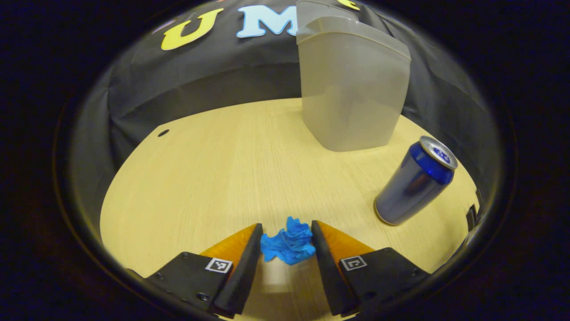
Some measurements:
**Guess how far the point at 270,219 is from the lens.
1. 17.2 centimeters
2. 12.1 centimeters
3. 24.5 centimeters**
1

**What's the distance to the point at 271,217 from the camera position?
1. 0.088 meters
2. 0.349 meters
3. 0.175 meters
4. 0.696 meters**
3

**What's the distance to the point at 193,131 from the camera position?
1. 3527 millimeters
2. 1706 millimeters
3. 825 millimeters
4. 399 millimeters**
4

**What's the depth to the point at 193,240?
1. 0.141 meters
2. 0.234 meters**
1

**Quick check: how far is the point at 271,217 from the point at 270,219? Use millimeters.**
4 millimeters

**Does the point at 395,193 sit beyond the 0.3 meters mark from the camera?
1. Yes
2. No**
2

